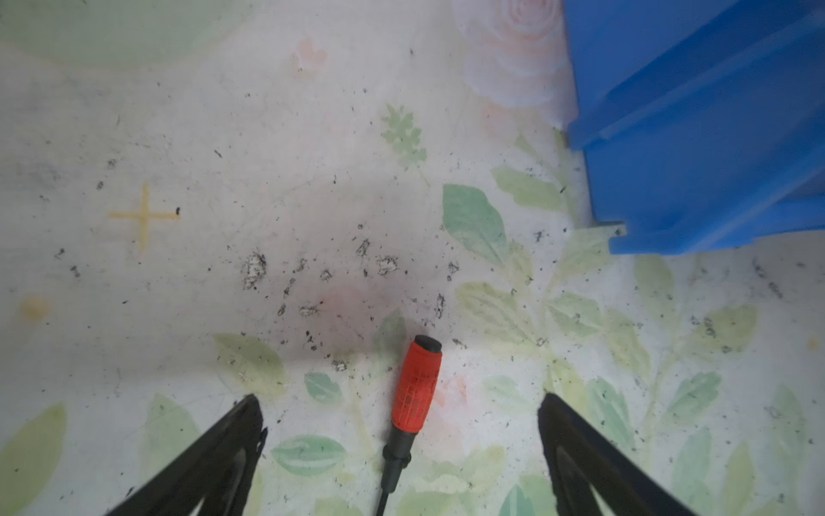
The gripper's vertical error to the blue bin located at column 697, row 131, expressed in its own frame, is 0.076 m up.
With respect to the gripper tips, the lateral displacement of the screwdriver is 0.010 m right.
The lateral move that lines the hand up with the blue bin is 0.113 m right.
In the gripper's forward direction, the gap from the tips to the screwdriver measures 0.043 m.
